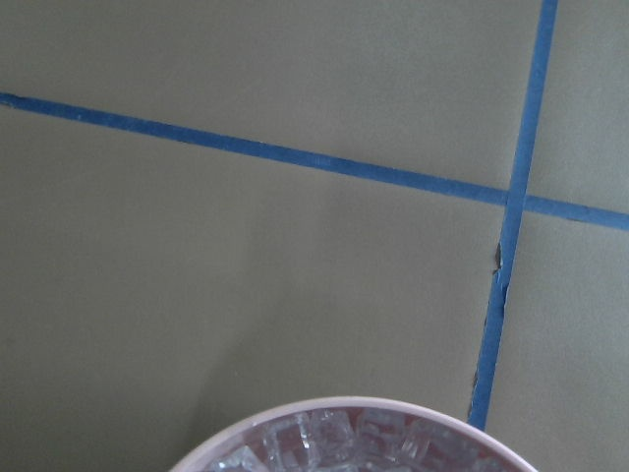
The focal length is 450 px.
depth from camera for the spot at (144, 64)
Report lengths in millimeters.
It's about 310 millimeters away.
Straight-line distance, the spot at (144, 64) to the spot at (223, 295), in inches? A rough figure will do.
That's roughly 7 inches.
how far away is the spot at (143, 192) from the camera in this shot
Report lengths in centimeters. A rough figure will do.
Roughly 30 centimeters from the viewpoint.
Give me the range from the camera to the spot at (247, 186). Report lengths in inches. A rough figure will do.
That's 12 inches.
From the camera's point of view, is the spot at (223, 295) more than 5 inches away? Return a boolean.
true
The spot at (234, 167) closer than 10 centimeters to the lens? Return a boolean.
false
